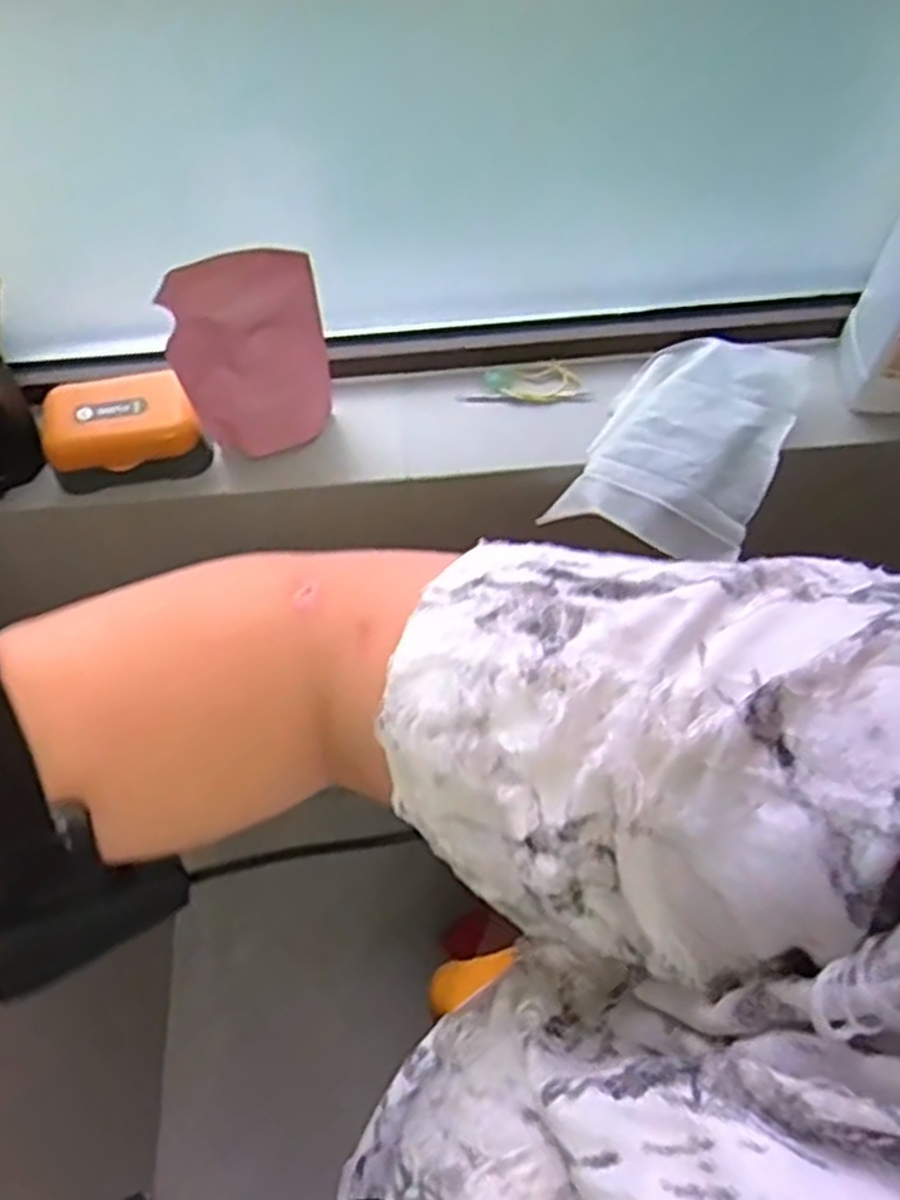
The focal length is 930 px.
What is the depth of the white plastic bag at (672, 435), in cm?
76.1
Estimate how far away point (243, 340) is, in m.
0.691
